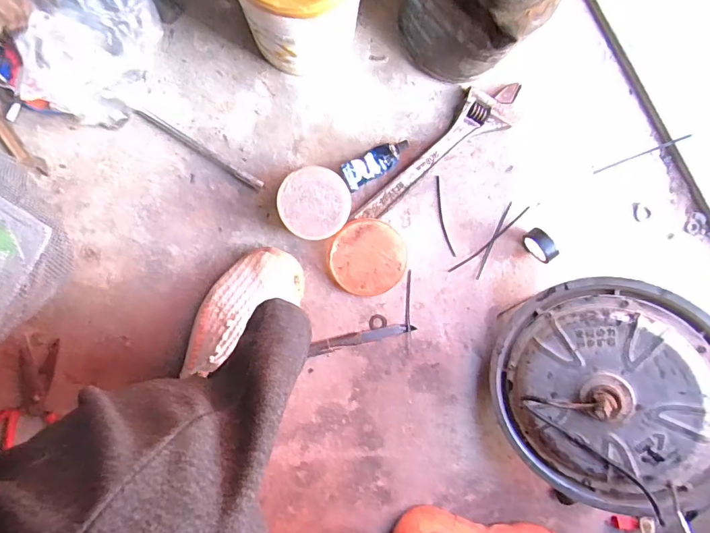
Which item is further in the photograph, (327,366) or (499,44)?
(327,366)

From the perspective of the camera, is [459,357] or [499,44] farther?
[459,357]

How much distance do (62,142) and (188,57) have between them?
0.599 feet

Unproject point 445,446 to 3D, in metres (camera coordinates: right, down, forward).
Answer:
(0.129, 0.257, 0.626)

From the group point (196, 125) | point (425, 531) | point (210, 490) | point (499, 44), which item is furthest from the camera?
point (425, 531)

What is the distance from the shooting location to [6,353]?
0.562 m

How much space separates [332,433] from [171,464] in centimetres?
48.2

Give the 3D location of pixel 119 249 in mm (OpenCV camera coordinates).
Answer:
(-295, -22, 548)

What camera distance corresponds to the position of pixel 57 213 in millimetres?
532

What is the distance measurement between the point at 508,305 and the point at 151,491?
54.0 centimetres

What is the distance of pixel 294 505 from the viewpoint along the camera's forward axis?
2.016ft

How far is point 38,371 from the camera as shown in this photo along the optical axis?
556 millimetres

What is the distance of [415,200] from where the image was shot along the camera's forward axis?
1.859 feet

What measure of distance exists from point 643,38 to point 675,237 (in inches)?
45.40

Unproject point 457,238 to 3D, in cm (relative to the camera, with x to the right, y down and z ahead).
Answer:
(13.7, -3.7, 58.3)

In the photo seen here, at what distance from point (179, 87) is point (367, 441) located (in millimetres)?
522

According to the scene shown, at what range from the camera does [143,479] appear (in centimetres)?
14.1

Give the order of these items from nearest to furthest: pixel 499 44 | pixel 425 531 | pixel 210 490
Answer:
pixel 210 490
pixel 499 44
pixel 425 531

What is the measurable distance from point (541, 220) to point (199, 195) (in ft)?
1.461

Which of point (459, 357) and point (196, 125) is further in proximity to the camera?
point (459, 357)

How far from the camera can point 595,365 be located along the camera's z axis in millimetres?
497

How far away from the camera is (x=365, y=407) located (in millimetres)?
604

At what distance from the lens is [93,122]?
503 millimetres
